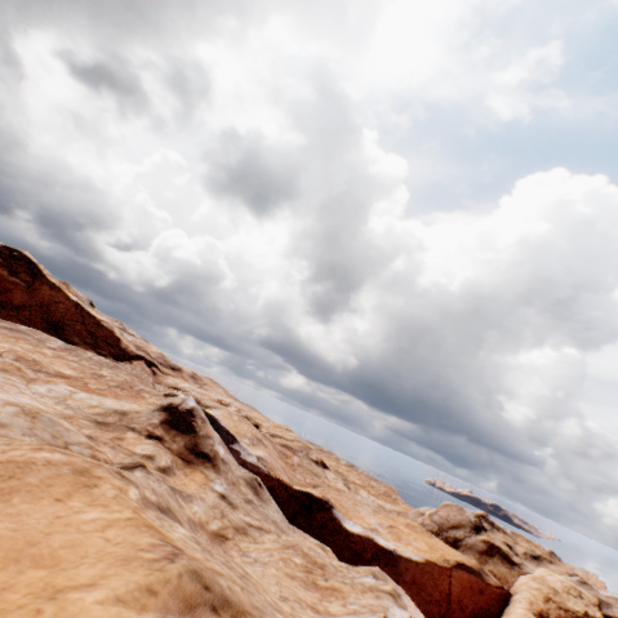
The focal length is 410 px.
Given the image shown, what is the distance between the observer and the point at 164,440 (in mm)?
20546

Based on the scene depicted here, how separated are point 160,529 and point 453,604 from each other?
28.6 m

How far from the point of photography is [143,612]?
536cm

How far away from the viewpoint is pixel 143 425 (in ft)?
68.7

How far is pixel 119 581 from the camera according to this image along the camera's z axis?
5.61 meters

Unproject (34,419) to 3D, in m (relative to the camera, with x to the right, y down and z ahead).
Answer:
(-9.69, 3.96, 13.47)

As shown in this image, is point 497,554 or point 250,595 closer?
point 250,595

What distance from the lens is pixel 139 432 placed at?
2018 centimetres

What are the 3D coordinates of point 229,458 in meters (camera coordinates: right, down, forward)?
(-5.10, 9.53, 24.85)

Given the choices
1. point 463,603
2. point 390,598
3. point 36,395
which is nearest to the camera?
point 390,598

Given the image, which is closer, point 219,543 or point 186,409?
point 219,543

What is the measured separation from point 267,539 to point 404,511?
42256mm

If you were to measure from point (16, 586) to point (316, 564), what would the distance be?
13.1m

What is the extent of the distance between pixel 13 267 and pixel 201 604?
4864 cm

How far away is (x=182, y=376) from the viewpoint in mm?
56967

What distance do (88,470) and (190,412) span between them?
1376 centimetres

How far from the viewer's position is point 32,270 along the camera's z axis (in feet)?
142

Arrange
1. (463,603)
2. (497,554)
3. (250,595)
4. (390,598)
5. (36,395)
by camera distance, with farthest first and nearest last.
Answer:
(497,554) → (463,603) → (36,395) → (390,598) → (250,595)

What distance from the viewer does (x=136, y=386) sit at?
29.4 meters

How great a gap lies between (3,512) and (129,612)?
329 centimetres

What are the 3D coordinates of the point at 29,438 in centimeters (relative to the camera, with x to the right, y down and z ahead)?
(-917, 426, 1245)

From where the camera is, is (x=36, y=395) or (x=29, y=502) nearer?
(x=29, y=502)

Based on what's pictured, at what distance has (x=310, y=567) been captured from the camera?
15.1 meters
